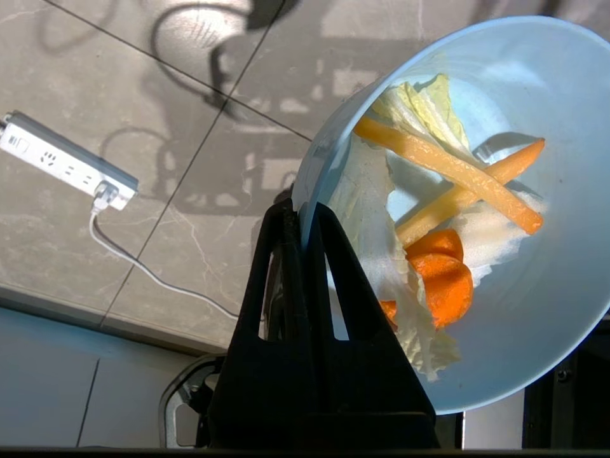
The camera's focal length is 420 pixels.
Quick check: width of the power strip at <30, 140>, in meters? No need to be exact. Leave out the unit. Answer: 0.06
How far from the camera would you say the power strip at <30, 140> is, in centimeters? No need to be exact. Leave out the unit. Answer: 63
